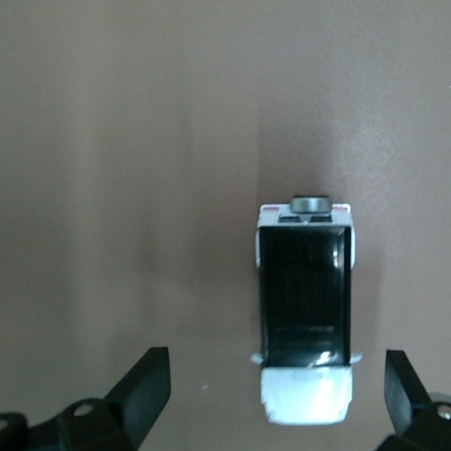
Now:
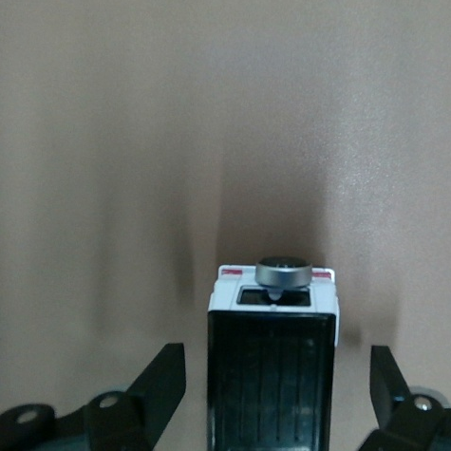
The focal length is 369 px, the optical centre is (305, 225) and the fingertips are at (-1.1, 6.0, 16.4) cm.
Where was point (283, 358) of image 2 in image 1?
[314, 258]
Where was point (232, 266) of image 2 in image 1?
[270, 205]
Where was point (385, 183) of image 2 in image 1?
[388, 137]
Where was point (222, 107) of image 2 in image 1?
[256, 84]
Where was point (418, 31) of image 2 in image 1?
[409, 12]
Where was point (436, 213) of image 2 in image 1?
[431, 159]
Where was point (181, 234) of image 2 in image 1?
[227, 188]
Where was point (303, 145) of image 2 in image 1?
[321, 110]
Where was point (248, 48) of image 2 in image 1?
[274, 35]
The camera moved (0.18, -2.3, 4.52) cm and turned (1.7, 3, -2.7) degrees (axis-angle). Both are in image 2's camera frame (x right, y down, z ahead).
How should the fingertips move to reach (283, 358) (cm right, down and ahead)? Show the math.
Match in image 1: (314, 258)
Lens distortion: small
With the camera's turn undone = (314, 258) rotated by (-1.7, -3, 2.7) degrees = (293, 269)
Disparity in y = 269 - 358 = -89 px
Pixels from centre = 269 - 225 = 44 px
Depth = (focal length × move down - pixels from centre × move ahead) / disparity = (369 × (-2.3) - 44 × 4.52) / (-89) = (-848.7 - 198.88) / (-89) = -1047.58 / (-89) = 11.8 cm
Right of the camera = (x - centre x) × depth / focal length = (283 - 305) × 11.8 / 369 = -0.7 cm
Down from the camera = (y - centre y) × depth / focal length = (358 - 225) × 11.8 / 369 = 4.3 cm
From the fingertips = (right, down, depth) - fingertips = (-0.7, 4.3, 11.8) - (-1.1, 6.0, 16.4) = (0.4, -1.7, -4.6) cm
Would the fingertips close on that exact spot? no
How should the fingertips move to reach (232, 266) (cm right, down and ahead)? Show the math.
Match in image 1: (270, 205)
Lens distortion: small
With the camera's turn undone = (270, 205) rotated by (-1.7, -3, 2.7) degrees = (251, 214)
Disparity in y = 214 - 266 = -52 px
Pixels from centre = 214 - 225 = -11 px
Depth = (focal length × move down - pixels from centre × move ahead) / disparity = (369 × (-2.3) - (-11) × 4.52) / (-52) = (-848.7 - (-49.72)) / (-52) = -798.98 / (-52) = 15.4 cm
Right of the camera = (x - centre x) × depth / focal length = (232 - 305) × 15.4 / 369 = -3.0 cm
Down from the camera = (y - centre y) × depth / focal length = (266 - 225) × 15.4 / 369 = 1.7 cm
From the fingertips = (right, down, depth) - fingertips = (-3.0, 1.7, 15.4) - (-1.1, 6.0, 16.4) = (-1.9, -4.3, -1.0) cm
Would the fingertips close on that exact spot? no
